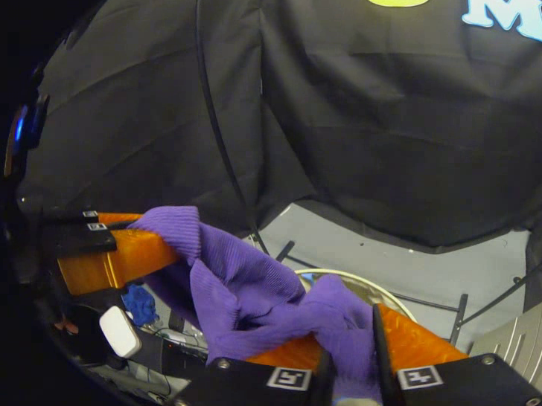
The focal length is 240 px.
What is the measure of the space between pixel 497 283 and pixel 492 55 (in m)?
1.254

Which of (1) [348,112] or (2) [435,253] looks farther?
(2) [435,253]

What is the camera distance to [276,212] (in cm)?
156.0

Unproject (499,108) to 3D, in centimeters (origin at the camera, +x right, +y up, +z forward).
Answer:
(70.7, 36.9, 45.6)

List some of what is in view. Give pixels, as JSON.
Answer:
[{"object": "blue cloth", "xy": [138, 304]}]

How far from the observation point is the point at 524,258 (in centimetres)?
73.9

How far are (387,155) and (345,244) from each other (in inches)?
26.38

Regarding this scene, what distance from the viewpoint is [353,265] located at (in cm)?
120.9

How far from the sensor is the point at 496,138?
526mm

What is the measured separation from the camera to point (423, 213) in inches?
37.34

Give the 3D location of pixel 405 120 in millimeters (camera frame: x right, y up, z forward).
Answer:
(462, 345, 715)

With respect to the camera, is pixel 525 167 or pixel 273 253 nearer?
pixel 525 167

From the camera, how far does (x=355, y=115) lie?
824 millimetres

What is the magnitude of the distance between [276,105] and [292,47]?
30.6 centimetres

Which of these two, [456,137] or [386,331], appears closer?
[386,331]

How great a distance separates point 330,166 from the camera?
1.065m

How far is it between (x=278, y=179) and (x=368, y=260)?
715mm

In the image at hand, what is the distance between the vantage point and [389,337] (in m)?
0.084
